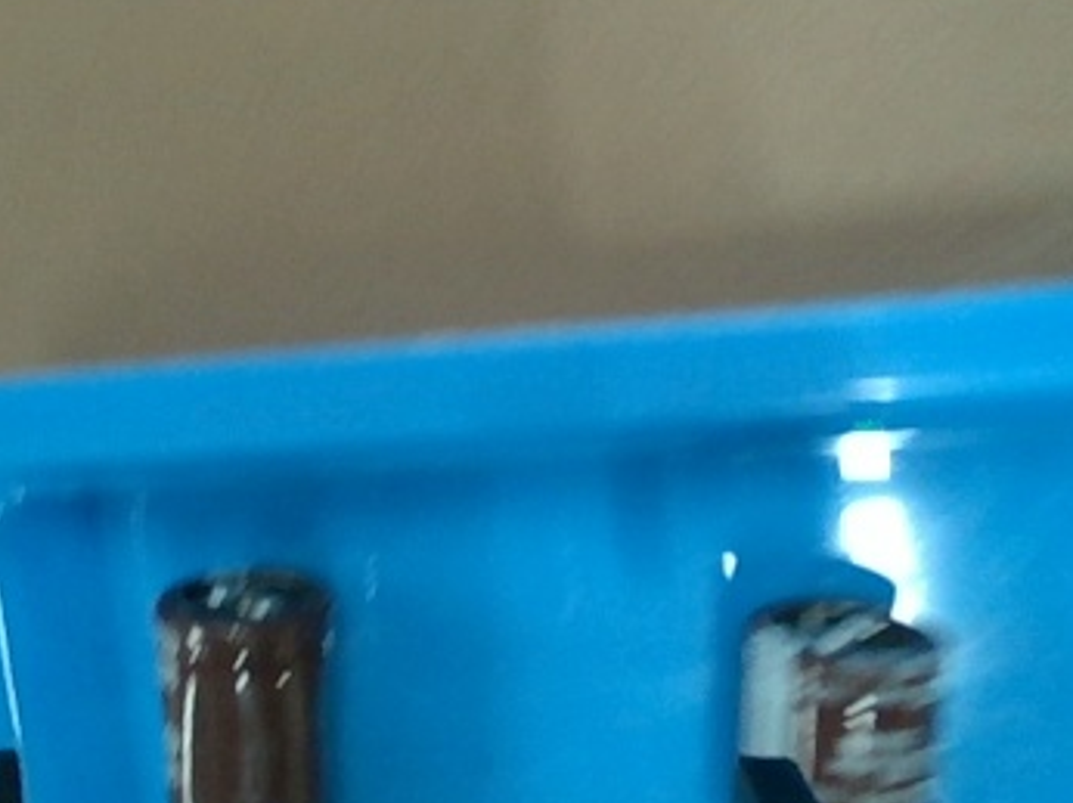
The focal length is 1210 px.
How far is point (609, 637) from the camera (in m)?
0.20
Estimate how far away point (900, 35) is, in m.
0.19
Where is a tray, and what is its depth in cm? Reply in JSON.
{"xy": [538, 417], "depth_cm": 17.1}
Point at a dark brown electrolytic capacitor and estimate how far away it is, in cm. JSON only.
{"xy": [249, 773], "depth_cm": 19.2}
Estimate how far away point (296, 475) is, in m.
0.21
